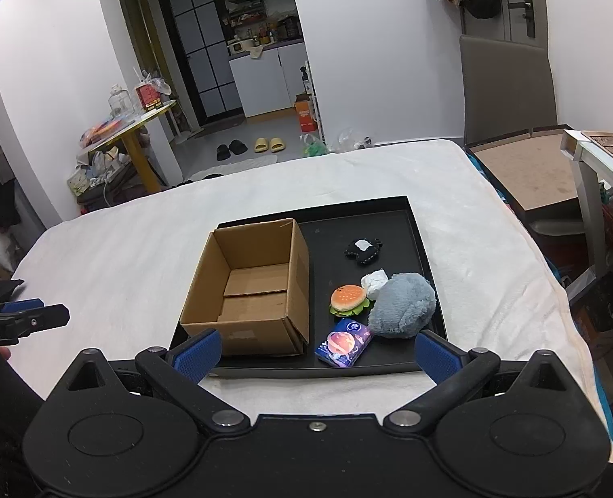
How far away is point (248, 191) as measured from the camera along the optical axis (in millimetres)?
839

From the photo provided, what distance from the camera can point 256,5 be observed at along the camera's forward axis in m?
2.390

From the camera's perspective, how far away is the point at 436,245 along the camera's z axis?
0.519 metres

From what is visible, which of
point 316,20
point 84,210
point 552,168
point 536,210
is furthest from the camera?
point 84,210

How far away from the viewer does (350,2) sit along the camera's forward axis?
1220 millimetres

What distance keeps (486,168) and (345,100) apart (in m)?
1.199

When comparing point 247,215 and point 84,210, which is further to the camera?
point 84,210

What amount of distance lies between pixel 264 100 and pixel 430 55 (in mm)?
1791

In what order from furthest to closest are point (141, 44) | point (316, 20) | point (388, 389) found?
point (141, 44) → point (316, 20) → point (388, 389)

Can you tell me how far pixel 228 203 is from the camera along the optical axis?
2.680ft

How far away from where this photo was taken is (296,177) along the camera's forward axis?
833 mm

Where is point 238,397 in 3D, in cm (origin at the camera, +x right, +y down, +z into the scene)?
(-9.9, 21.2, 38.8)

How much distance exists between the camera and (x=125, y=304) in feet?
1.959

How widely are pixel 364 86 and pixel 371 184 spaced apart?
3.828ft

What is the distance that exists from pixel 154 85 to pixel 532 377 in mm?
1532

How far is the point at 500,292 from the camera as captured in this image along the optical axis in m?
0.407

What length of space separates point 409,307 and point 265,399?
231 mm

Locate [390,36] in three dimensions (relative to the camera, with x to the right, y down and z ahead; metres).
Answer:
(0.453, -1.195, 1.341)

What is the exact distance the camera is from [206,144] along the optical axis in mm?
2771

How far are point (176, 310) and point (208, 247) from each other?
0.162 metres

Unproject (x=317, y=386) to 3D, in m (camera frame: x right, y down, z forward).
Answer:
(0.013, 0.186, 0.381)

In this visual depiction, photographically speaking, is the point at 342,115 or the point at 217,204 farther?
the point at 342,115

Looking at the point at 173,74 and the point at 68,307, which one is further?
the point at 173,74
